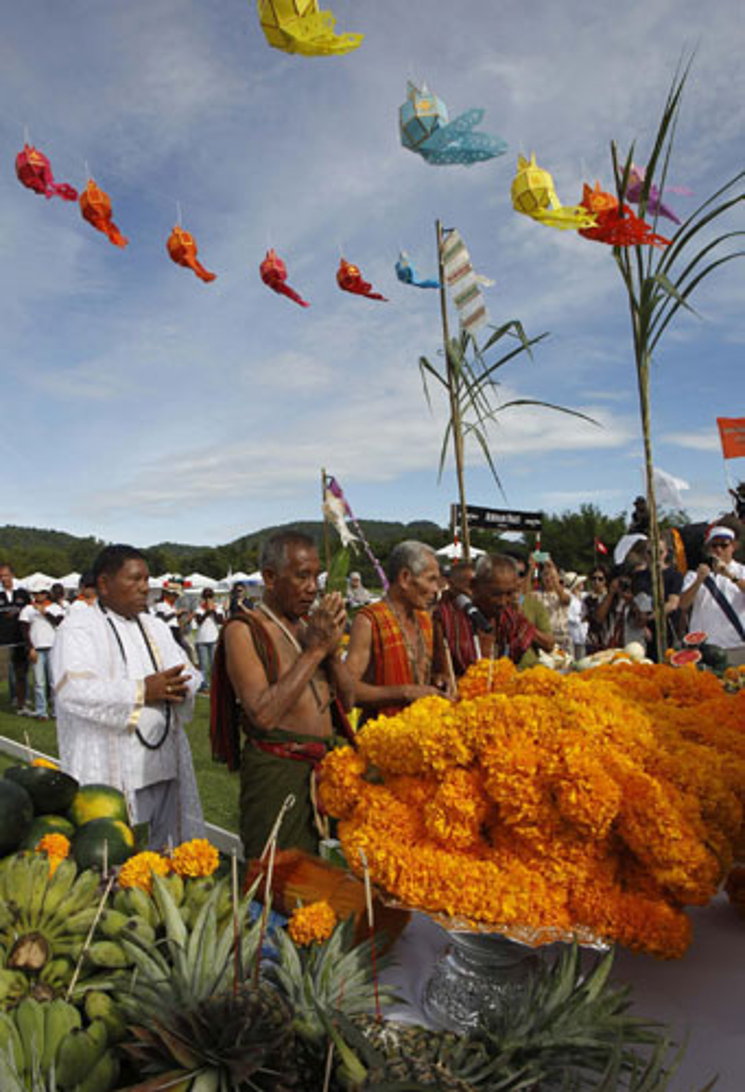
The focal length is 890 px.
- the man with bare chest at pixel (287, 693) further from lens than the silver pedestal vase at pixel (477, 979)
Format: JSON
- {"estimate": true}
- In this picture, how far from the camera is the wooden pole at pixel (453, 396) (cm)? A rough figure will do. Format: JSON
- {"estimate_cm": 390}
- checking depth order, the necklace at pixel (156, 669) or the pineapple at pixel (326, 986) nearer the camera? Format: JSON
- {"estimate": "pineapple"}
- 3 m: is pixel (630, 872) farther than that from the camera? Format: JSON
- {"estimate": false}
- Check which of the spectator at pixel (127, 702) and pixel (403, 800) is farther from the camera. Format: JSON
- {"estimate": "spectator at pixel (127, 702)"}
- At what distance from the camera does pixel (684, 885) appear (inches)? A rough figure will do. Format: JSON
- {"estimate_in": 57}
